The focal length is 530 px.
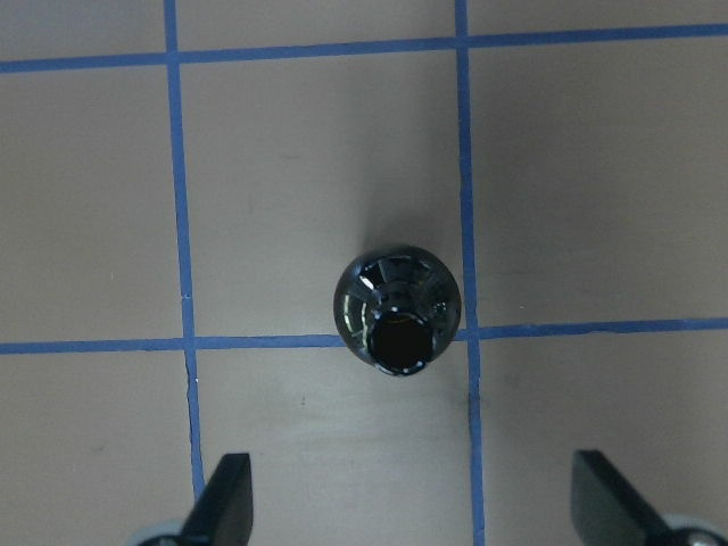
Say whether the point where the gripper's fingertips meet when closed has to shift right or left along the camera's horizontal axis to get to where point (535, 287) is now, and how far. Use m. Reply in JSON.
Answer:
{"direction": "right", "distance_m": 0.129}

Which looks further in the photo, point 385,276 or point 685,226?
point 685,226

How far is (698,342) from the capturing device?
0.445m

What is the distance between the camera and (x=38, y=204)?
1.478 ft

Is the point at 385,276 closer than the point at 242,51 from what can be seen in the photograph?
Yes

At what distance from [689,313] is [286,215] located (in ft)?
1.153

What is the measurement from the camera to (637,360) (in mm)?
447

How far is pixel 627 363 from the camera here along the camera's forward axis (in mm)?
448

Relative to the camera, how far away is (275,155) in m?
0.443

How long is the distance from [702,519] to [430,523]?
236 millimetres

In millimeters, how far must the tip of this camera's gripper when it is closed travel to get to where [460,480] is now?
328

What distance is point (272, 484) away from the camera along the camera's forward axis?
461 millimetres

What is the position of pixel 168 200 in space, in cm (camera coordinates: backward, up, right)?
(-44.8, 6.1, -17.0)

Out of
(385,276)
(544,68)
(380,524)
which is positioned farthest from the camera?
(380,524)

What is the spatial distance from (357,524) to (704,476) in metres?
0.304

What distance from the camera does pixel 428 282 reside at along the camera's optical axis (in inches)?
11.28

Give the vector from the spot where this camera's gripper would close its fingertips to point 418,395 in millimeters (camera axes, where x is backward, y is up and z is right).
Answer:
(-293, -48, 30)

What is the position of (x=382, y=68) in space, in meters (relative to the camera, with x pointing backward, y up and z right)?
(-0.436, 0.168, 0.011)

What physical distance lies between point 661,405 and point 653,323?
2.81 inches

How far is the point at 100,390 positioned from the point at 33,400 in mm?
62

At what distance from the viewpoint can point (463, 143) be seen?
1.439 feet

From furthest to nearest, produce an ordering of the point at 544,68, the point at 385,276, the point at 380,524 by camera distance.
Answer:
the point at 380,524 > the point at 544,68 > the point at 385,276

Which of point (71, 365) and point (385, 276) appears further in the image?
point (71, 365)

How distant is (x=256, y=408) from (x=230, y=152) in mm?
221

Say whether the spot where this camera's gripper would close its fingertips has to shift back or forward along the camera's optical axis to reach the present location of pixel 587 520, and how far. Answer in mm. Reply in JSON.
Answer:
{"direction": "back", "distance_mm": 25}

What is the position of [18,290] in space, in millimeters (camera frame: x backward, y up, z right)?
(-456, -16, -305)

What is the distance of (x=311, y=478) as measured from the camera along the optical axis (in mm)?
460
